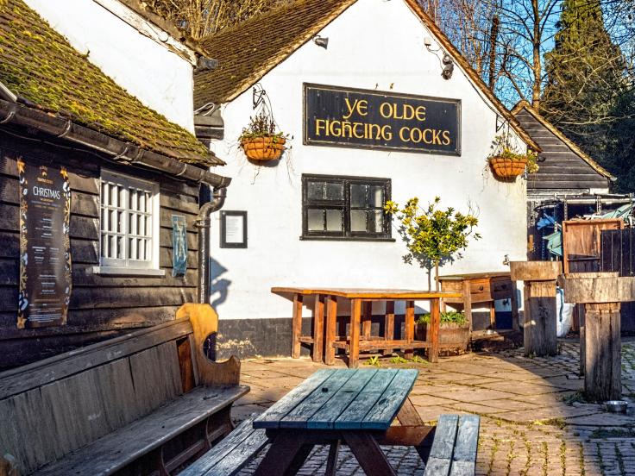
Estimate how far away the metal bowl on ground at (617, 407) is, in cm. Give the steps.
Endpoints: (604, 405), (628, 406)
Actual size: about 20.9 cm
Size in the image = sqrt((628 - 604)^2 + (406 - 405)^2) = 24 px
Focal length: about 920 px
Distance from the camera = focal length * actual size / size in the image = 920 * 20.9 / 24 = 801.2 cm
